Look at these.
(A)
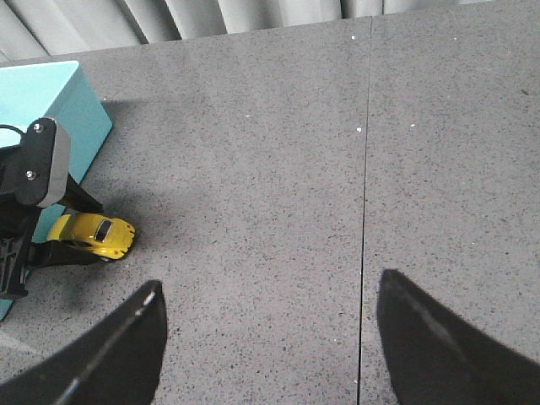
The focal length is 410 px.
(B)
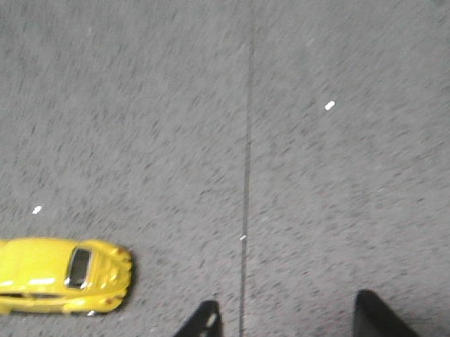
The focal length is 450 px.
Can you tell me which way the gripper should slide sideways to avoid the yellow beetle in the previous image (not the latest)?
right
